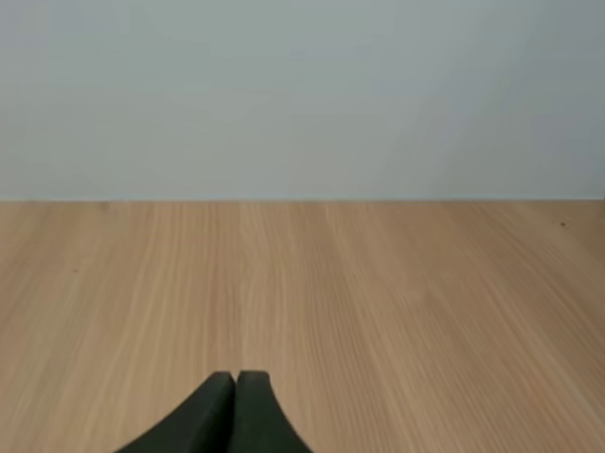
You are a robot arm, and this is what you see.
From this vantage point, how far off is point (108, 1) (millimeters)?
388 mm
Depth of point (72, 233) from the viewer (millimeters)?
416 mm
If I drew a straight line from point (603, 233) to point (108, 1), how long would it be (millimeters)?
496 mm
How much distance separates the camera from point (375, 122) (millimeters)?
471 mm
